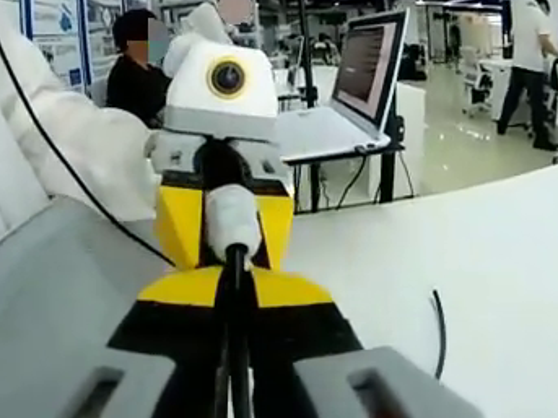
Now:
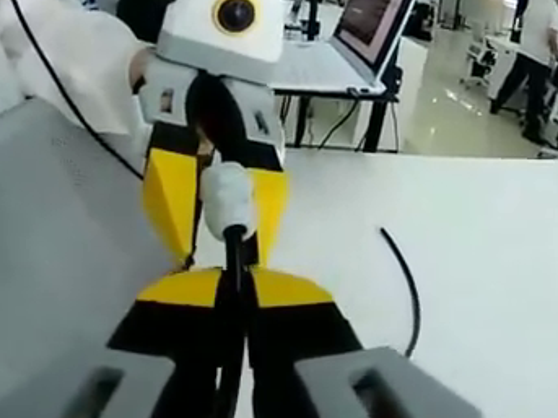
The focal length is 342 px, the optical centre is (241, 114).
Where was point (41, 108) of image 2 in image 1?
[66, 204]
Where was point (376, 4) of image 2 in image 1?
[367, 59]
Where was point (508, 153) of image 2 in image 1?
[522, 168]
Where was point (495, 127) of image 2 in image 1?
[505, 147]
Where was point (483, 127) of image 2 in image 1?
[494, 150]
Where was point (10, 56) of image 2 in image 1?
[30, 159]
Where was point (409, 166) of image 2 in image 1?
[426, 205]
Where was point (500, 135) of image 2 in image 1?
[512, 153]
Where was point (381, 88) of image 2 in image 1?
[386, 140]
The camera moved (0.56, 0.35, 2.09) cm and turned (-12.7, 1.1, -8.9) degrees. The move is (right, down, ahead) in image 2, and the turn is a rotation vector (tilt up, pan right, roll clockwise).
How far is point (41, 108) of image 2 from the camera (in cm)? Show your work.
In image 1: (66, 204)
Lens distortion: too large to triangulate
Depth by eye ~ 25.0 cm
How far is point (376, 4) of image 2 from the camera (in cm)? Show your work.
In image 1: (367, 59)
Lens distortion: too large to triangulate
Depth by eye ~ 64.0 cm
